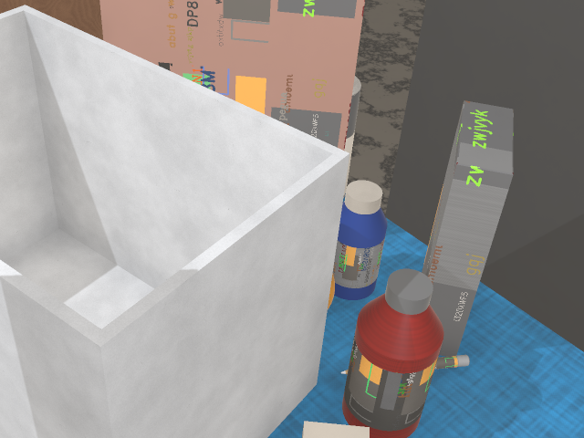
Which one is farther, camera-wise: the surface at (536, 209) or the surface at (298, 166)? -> The surface at (536, 209) is further.
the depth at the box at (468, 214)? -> Its depth is about 53.9 centimetres.
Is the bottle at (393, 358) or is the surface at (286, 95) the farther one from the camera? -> The surface at (286, 95) is further.
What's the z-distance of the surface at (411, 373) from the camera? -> Roughly 51.3 centimetres from the viewpoint.
